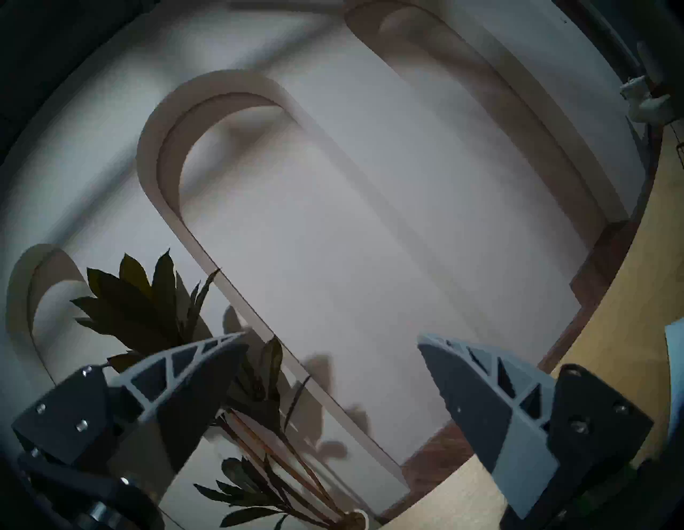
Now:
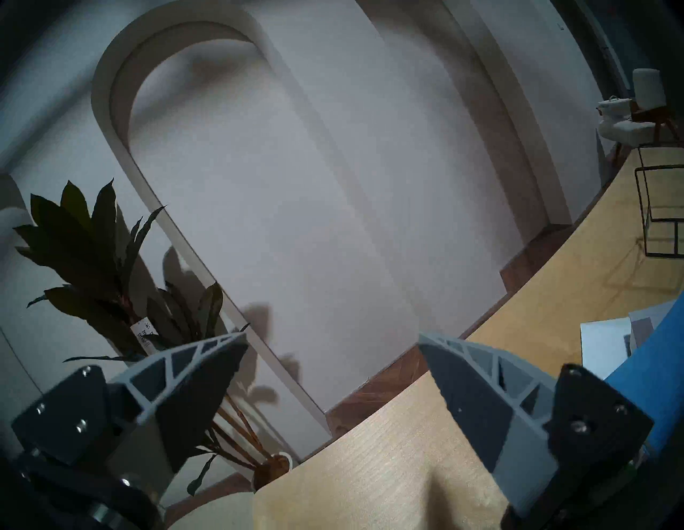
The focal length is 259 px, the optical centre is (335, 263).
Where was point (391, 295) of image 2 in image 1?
[456, 329]
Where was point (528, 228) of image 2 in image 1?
[587, 232]
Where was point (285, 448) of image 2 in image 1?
[360, 505]
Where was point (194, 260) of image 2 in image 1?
[252, 316]
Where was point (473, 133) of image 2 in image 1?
[508, 146]
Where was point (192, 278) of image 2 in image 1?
[251, 334]
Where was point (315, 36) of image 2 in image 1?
[335, 88]
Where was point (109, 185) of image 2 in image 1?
[166, 254]
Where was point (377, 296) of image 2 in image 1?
[441, 332]
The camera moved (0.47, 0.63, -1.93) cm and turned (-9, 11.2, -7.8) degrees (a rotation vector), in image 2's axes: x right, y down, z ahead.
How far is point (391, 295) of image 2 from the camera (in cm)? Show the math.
In image 1: (456, 329)
Lens distortion: small
Without the rotation = (456, 329) rotated by (9, -11.2, 7.8) degrees = (390, 295)
Shift in x = 390 − 391 = -1 px, too small to triangulate
Depth by eye ≈ 147.1 cm
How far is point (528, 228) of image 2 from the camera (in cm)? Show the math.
In image 1: (587, 232)
Lens distortion: too large to triangulate
Depth by eye ≈ 171.9 cm
